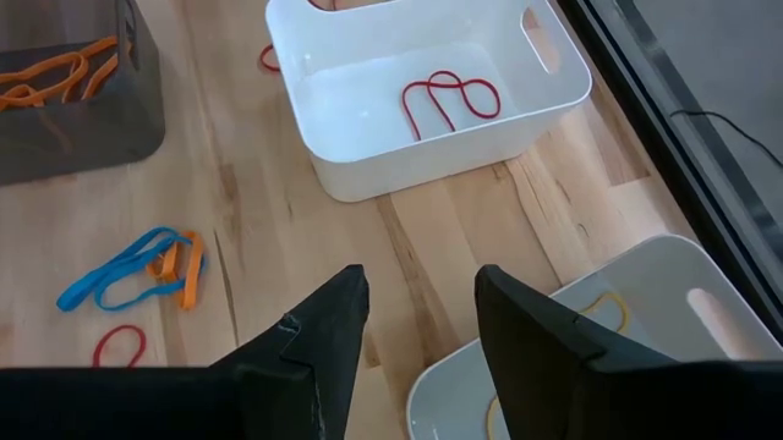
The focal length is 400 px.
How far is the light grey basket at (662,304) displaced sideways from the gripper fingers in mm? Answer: 169 millimetres to the right
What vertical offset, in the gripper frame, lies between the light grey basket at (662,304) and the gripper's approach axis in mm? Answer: 91 millimetres down
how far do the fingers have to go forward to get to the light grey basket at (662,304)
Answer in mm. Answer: 130 millimetres
